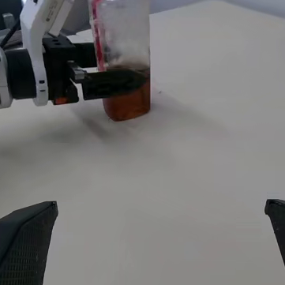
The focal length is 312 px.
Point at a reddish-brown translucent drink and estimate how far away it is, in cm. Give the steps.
Location: (129, 102)
Endpoints: (97, 56), (149, 56)
Apparent size = 149 - 97 = 52 px
True size ~ 5.9 cm
Distance = focal length * true size / apparent size = 312 * 5.9 / 52 = 35.4 cm
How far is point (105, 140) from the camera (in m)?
0.38
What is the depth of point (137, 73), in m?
0.35
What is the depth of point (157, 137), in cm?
36.8
